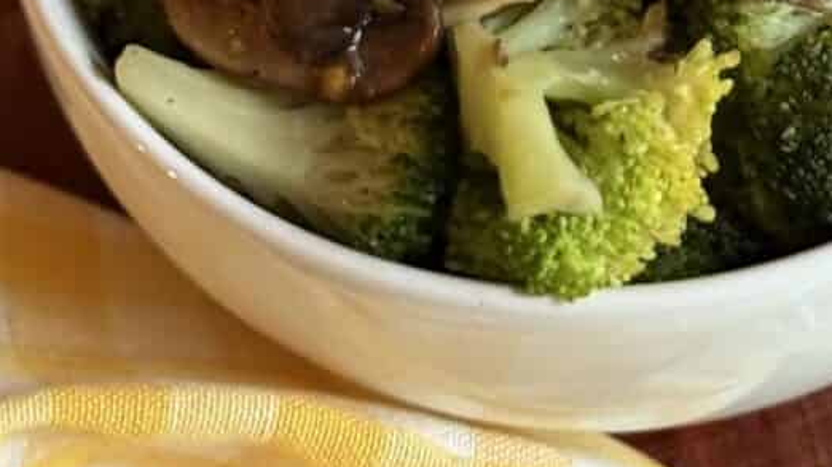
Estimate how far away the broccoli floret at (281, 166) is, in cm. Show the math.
Edge pixels: (113, 82), (445, 119)
Real size ≈ 4.4 cm
Apparent size = √((445 − 113)² + (119 − 82)²) = 334 px
Focal length ≈ 4010 px
Depth = focal length × real size ÷ apparent size = 4010 × 4.4 ÷ 334 = 52.8 cm
